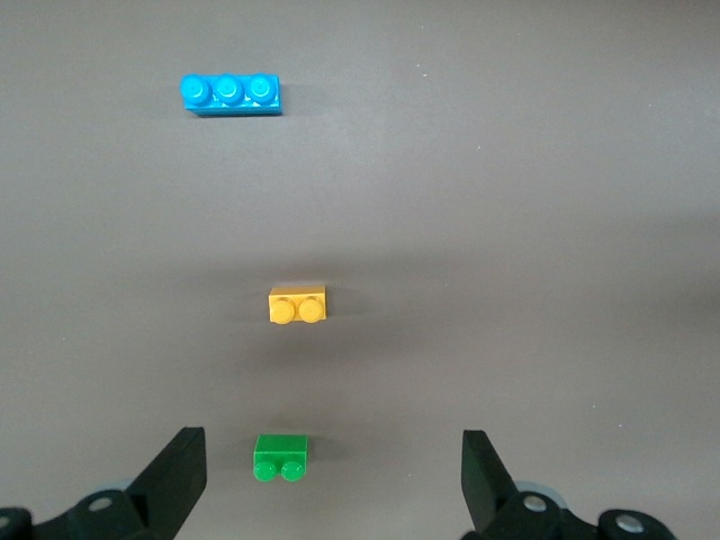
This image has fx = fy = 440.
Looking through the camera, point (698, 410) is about 61 centimeters away.
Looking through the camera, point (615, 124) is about 52 centimeters away.
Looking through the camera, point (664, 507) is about 64 centimeters away.
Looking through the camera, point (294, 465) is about 51 centimeters away.
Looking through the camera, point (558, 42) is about 49 centimeters away.
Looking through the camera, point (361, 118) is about 49 centimeters away.
